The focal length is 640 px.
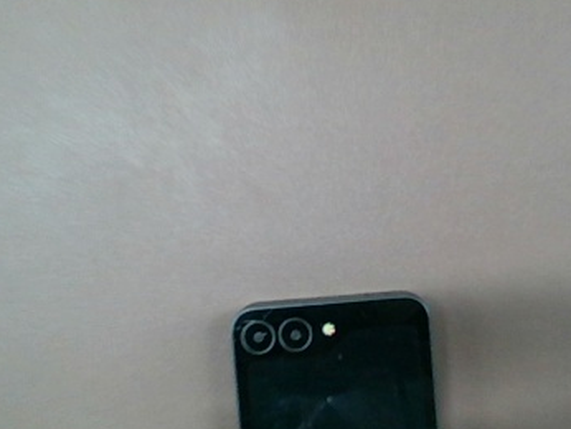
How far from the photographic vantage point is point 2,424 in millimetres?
247

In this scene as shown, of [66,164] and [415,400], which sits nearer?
[415,400]

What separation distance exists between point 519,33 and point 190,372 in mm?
177

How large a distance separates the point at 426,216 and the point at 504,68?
0.206 ft

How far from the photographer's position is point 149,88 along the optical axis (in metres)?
0.247

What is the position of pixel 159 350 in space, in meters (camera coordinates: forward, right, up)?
(0.244, -0.047, -0.052)

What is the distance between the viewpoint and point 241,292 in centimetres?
24.2

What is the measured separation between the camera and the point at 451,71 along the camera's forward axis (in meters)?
0.238

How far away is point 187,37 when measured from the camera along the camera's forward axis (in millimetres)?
246

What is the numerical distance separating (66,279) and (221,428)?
8.1 centimetres

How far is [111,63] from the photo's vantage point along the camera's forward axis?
248 millimetres

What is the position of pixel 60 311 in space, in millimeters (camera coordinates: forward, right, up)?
(247, -85, -37)

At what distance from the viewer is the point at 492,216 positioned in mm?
235

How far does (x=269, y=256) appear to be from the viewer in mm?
241

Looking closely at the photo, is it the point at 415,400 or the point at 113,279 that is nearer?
the point at 415,400

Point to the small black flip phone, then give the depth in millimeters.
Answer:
(337, 413), 226 millimeters

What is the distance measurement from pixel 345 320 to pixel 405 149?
0.068 meters
